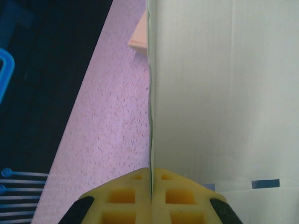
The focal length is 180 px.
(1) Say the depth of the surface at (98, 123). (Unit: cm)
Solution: 34.6 centimetres
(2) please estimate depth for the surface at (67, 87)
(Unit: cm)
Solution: 44.2 centimetres
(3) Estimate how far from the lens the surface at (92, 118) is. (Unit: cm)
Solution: 36.9 centimetres
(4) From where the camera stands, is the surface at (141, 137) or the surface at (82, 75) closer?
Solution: the surface at (141, 137)
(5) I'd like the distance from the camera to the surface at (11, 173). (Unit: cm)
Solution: 39.3 centimetres
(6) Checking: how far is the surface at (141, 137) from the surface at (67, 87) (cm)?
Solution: 28.4 centimetres
